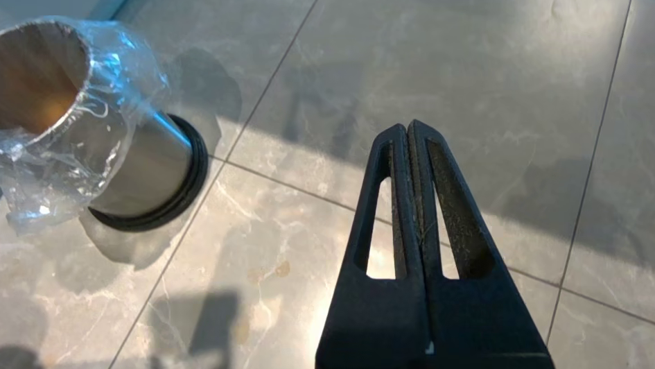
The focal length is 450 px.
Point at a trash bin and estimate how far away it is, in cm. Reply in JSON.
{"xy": [60, 132], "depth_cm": 50.7}
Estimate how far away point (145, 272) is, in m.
0.728
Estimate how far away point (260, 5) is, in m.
0.919
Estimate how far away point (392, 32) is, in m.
0.865
